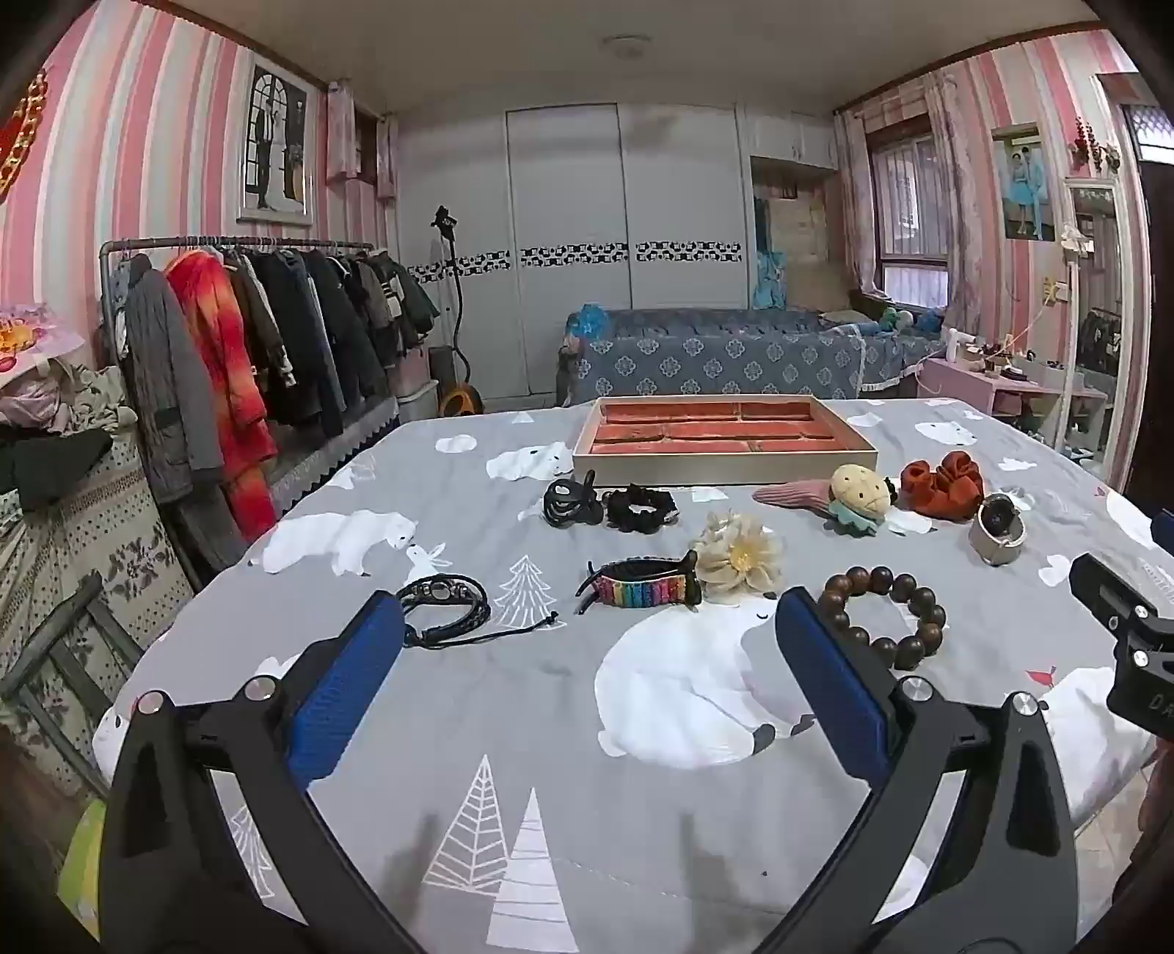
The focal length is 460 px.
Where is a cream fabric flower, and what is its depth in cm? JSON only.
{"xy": [738, 555], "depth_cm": 30.1}
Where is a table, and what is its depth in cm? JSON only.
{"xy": [661, 845], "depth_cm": 14.0}
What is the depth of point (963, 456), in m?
0.341
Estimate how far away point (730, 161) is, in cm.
308.4
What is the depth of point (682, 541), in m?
0.369
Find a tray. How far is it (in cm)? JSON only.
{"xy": [723, 463], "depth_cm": 44.6}
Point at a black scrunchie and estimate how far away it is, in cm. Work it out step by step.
Position in the image: (640, 508)
Opposite edges: (605, 506), (677, 512)
Apparent size = sqrt((677 - 605)**2 + (512 - 506)**2) = 72 px
Physical size ~ 6.6 cm
Depth = focal length * physical size / apparent size = 460 * 6.6 / 72 = 42.2 cm
